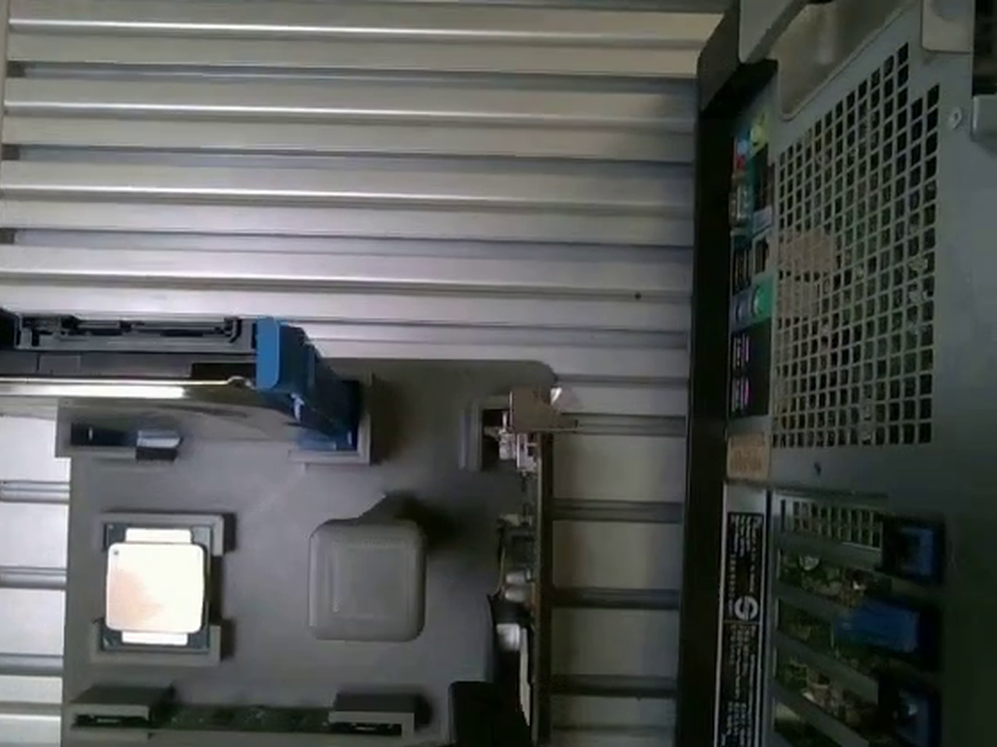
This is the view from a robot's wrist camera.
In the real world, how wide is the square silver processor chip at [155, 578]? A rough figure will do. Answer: 42 millimetres
